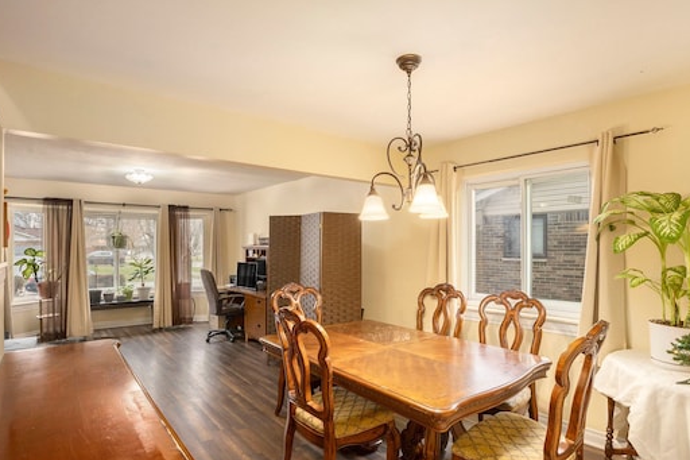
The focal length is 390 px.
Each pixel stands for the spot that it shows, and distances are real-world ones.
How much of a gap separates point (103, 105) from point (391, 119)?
204 centimetres

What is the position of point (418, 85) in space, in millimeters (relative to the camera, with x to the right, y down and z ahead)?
(474, -925, 2526)

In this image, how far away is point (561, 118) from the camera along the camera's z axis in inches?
121

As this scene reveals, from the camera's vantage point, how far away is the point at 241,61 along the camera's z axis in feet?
7.26

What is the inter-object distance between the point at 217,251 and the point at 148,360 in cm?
290

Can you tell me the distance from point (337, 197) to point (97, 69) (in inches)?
127

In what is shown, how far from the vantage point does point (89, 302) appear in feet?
20.3

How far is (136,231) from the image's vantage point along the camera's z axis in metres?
6.96

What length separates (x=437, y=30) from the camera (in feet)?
6.16

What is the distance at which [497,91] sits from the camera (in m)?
2.60

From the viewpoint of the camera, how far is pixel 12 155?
171 inches

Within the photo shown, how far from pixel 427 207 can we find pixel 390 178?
1999 millimetres

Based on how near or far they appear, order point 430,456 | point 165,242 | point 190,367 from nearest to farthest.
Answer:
point 430,456, point 190,367, point 165,242

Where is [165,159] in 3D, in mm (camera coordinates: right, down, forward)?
(-1988, -770, 4352)

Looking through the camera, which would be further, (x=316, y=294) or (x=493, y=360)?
(x=316, y=294)

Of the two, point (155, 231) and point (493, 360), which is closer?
point (493, 360)

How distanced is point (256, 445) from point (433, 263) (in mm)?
2183

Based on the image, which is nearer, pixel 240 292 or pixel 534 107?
pixel 534 107

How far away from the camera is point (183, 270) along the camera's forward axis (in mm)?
6841

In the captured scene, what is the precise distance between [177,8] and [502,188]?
2940 millimetres

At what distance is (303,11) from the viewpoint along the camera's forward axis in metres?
1.74

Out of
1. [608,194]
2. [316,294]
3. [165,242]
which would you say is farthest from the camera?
[165,242]

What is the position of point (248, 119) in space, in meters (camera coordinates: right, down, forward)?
(-0.76, -0.87, 3.12)
